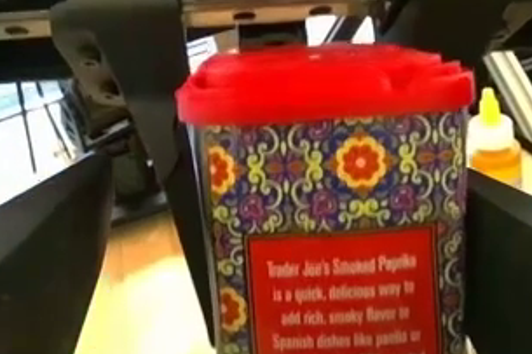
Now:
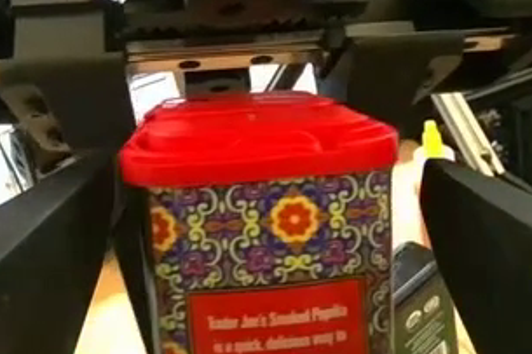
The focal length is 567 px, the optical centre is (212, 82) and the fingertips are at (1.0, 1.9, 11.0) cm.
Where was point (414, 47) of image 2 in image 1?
out of view
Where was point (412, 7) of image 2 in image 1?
out of view
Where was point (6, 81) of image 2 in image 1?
[60, 27]
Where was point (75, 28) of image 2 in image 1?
out of view
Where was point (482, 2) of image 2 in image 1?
out of view
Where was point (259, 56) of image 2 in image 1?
[317, 7]
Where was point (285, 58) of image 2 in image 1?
[344, 9]
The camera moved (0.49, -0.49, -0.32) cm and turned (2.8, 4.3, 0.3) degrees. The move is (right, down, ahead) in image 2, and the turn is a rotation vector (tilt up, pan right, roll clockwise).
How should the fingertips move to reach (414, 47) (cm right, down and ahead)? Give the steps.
In image 1: out of view, so can't triangulate
Depth by eye ≈ 13.4 cm
Right of the camera = (x − centre x) × depth ÷ focal length = (414 − 212) × 13.4 ÷ 567 = 4.8 cm
Down from the camera = (y − centre y) × depth ÷ focal length = (47 − 82) × 13.4 ÷ 567 = -0.8 cm
Offset = (right, down, depth) − fingertips = (4.8, -0.8, 13.4) − (1.0, 1.9, 11.0) = (3.8, -2.7, 2.4) cm
Between the fingers? no
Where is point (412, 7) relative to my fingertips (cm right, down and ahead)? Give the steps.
In image 1: out of view, so can't triangulate
Depth by eye ≈ 16.0 cm
Right of the camera = (x − centre x) × depth ÷ focal length = (412 − 212) × 16.0 ÷ 567 = 5.6 cm
Down from the camera = (y − centre y) × depth ÷ focal length = (7 − 82) × 16.0 ÷ 567 = -2.1 cm
Offset = (right, down, depth) − fingertips = (5.6, -2.1, 16.0) − (1.0, 1.9, 11.0) = (4.6, -4.0, 5.0) cm
Between the fingers? no
